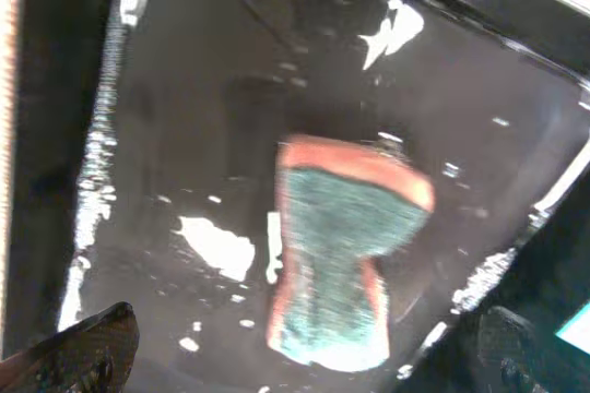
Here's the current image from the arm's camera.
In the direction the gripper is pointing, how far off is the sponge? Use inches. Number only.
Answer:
1.3
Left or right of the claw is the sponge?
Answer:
right
